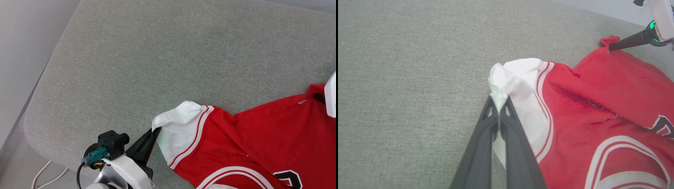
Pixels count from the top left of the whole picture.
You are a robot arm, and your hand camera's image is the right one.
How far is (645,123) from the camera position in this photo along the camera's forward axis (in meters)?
0.20

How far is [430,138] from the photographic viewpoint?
156 mm

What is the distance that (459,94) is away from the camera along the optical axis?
183 mm

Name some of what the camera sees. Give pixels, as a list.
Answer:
- white sleeve [523, 79]

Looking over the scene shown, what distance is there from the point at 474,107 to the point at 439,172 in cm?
7.6

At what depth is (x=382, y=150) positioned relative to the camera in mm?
141

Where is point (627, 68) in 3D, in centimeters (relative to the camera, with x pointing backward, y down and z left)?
(-28.1, -5.1, -23.9)

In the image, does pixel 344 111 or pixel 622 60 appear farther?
pixel 622 60

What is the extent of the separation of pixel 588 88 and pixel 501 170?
0.15 m

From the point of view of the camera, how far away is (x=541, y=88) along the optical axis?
0.20 metres

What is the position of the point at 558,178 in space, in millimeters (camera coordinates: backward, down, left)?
(-162, 91, -57)

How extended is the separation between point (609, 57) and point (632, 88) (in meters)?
0.07

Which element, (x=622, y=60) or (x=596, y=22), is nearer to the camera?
(x=622, y=60)

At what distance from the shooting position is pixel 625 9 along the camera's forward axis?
0.63 metres

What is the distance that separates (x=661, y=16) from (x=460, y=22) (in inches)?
12.96

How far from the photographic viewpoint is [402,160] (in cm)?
14.2

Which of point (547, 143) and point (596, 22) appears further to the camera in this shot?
point (596, 22)

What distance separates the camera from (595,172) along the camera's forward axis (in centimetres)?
17.3
